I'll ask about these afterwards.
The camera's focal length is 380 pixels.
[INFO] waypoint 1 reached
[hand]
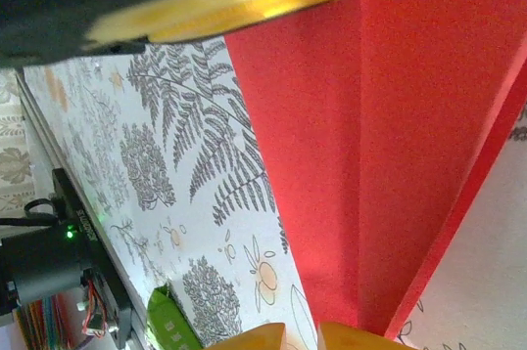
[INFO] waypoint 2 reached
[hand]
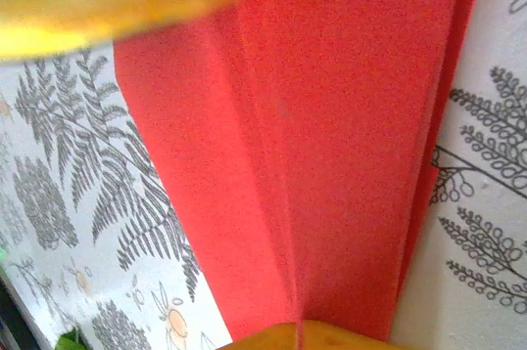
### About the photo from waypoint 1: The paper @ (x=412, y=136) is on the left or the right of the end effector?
Right.

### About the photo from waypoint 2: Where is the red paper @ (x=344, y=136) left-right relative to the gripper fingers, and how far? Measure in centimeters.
Right by 0.7 cm.

